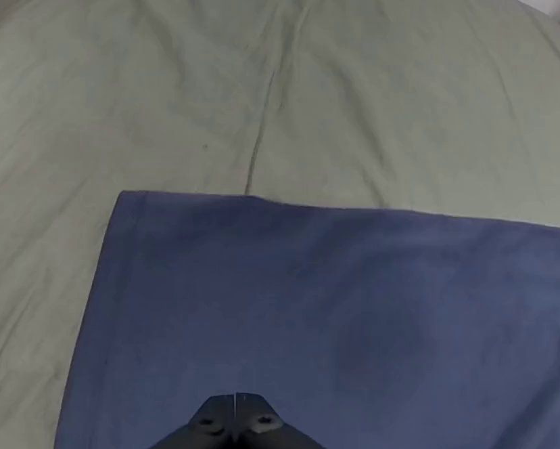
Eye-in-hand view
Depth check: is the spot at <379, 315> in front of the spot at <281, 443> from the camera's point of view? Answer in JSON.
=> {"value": false}
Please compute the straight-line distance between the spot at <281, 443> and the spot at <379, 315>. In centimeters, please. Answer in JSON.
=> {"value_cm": 15.4}
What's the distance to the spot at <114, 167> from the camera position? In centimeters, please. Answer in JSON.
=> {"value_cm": 25.3}
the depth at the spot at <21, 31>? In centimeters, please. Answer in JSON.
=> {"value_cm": 35.5}
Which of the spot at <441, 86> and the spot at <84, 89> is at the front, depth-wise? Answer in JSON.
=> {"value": "spot at <84, 89>"}
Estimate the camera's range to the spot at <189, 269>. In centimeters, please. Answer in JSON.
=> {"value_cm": 21.7}
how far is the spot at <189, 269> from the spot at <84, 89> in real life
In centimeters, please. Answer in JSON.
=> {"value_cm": 20.7}
